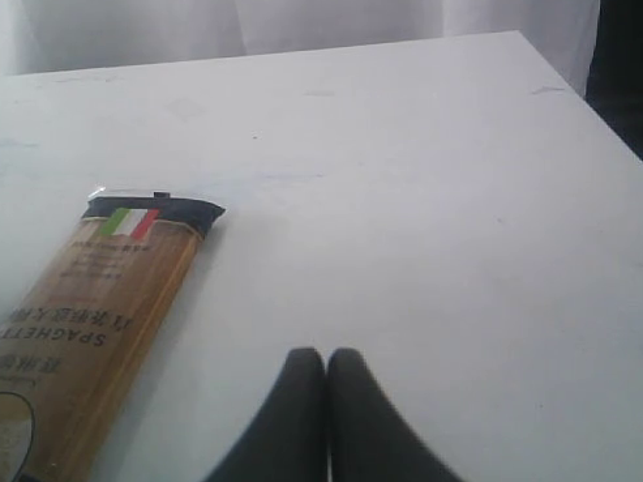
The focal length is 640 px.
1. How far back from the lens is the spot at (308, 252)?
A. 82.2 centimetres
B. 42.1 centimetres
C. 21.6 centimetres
B.
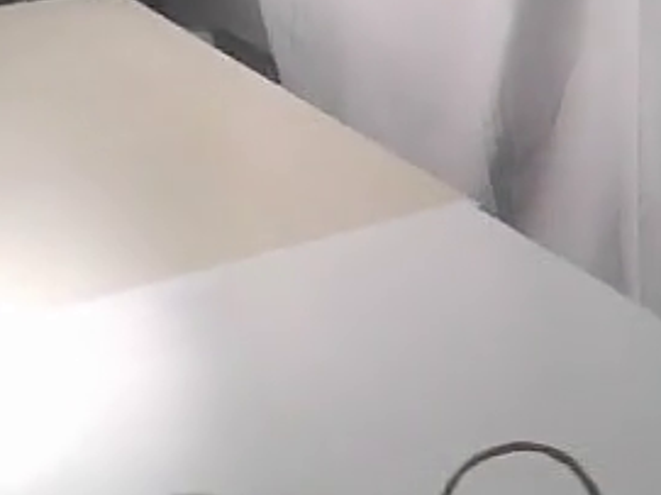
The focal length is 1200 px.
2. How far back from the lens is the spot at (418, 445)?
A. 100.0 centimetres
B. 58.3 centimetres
A.
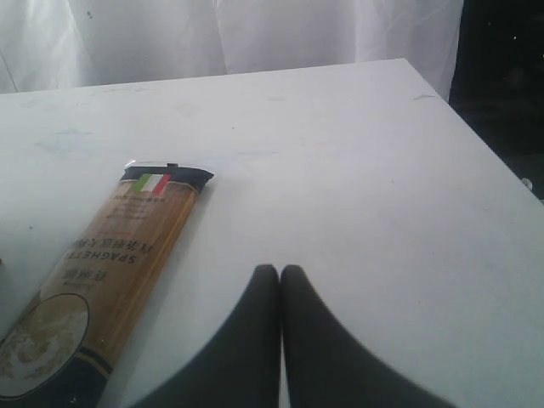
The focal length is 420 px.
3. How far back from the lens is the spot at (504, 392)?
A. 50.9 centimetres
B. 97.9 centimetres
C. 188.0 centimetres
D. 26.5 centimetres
D.
